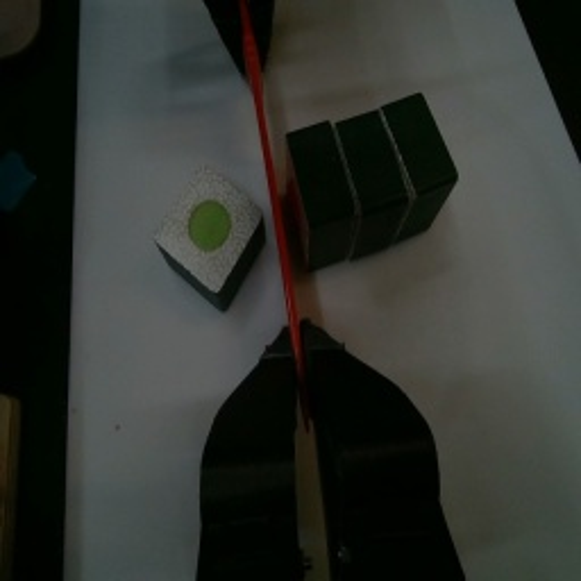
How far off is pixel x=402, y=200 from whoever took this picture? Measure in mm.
128
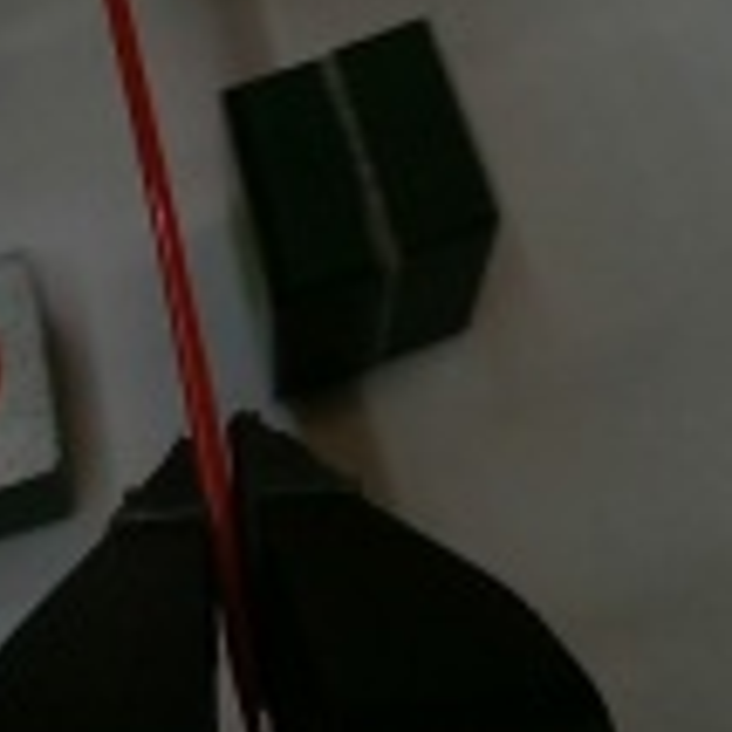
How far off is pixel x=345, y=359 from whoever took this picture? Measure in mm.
213
